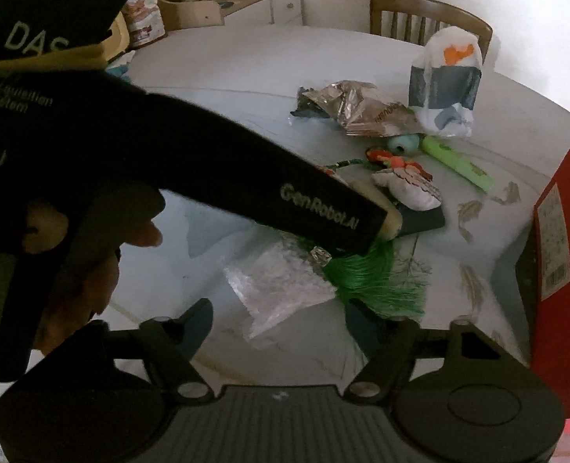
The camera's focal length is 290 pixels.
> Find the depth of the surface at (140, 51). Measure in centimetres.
51.2
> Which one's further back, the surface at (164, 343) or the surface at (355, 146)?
surface at (355, 146)
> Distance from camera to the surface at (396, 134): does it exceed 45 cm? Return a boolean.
false
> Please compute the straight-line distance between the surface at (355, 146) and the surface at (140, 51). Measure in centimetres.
57.2
